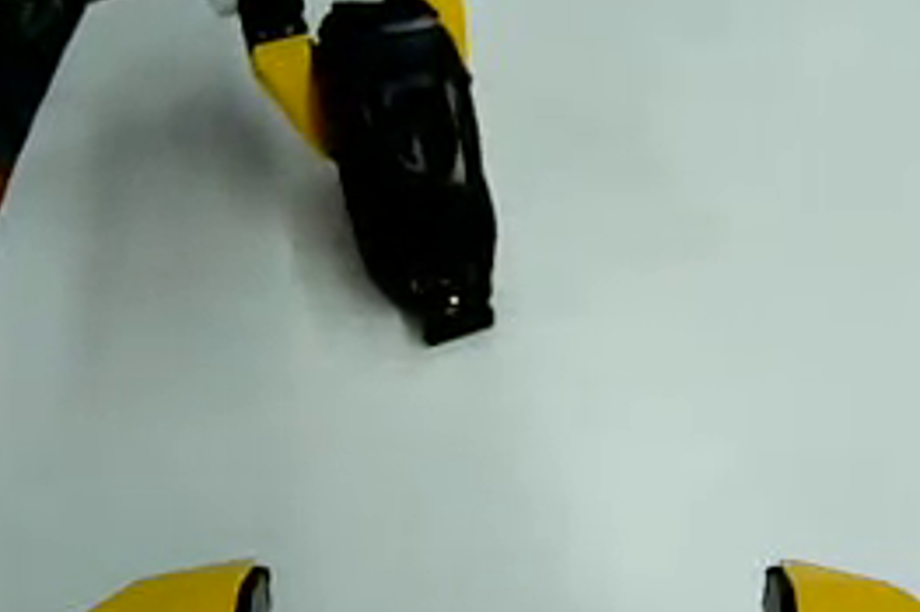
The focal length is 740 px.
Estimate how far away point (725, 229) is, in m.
0.26
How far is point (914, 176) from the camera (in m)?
0.28
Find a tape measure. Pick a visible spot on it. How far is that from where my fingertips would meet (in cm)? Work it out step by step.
Where the fingertips would meet: pixel (540, 540), depth ≈ 12.5 cm
Tape measure: pixel (411, 166), depth ≈ 22.5 cm
Ahead = object depth - fingertip depth = 22.5 - 12.5 = 10.0 cm
Right of the fingertips ≈ -3.7 cm
Down from the fingertips ≈ -7.3 cm
Distance = √(ahead² + right² + down²) = √(10.0² + (-3.7)² + (-7.3)²) = 12.9 cm
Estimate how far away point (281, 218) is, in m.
0.28
